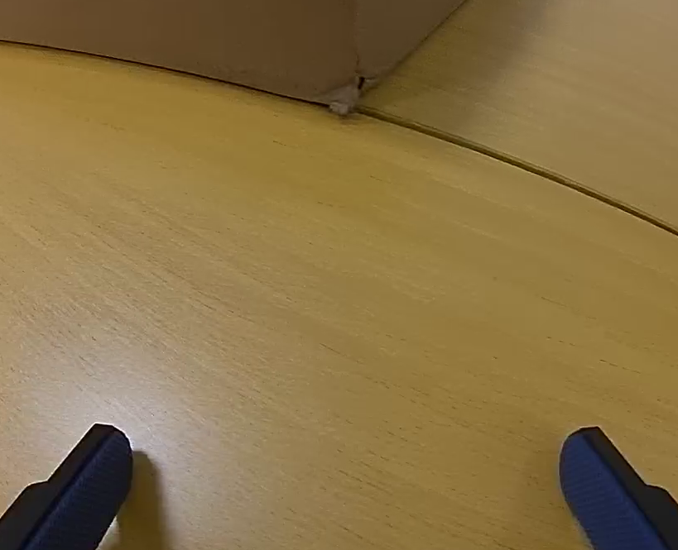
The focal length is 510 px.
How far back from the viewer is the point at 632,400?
0.383 feet

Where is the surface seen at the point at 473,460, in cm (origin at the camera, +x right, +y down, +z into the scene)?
(3.1, 4.3, 11.0)

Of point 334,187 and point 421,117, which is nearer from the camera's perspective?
point 334,187

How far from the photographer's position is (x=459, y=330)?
13.2 cm

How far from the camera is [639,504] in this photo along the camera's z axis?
7.2 centimetres

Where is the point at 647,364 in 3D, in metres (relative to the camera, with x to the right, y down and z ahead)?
(0.086, 0.025, 0.123)

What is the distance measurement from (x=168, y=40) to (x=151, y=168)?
7.4cm

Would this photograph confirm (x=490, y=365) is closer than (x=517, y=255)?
Yes

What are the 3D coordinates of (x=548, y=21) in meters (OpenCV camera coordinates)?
(0.122, -0.149, 0.254)

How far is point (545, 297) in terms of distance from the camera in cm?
13.8

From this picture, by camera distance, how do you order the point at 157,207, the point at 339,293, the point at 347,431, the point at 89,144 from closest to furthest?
the point at 347,431 → the point at 339,293 → the point at 157,207 → the point at 89,144

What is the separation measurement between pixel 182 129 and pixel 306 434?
0.130 meters

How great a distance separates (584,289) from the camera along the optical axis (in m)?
0.139

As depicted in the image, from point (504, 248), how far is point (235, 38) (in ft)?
0.431

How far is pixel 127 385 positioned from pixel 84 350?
1.9 centimetres

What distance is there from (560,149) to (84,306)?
6.86 inches

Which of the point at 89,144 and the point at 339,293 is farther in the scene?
the point at 89,144

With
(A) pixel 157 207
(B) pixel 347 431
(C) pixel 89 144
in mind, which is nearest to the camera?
(B) pixel 347 431

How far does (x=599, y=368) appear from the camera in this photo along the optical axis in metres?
0.123

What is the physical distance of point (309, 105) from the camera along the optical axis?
0.194 m

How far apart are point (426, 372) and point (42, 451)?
0.333 feet

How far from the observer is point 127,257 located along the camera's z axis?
0.148m

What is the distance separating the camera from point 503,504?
4.07 inches
